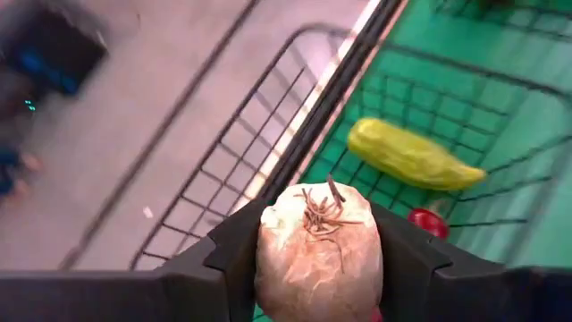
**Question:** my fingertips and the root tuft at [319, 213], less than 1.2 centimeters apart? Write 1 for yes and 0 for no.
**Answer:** 0

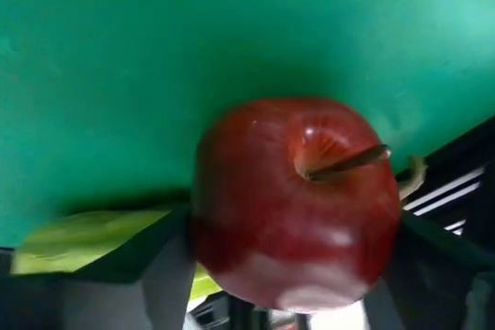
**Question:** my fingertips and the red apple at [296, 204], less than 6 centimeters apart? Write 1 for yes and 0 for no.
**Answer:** 1

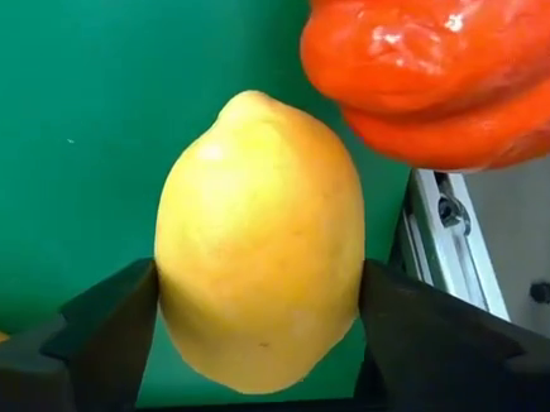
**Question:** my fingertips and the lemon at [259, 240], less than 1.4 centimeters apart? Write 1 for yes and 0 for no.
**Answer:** 0

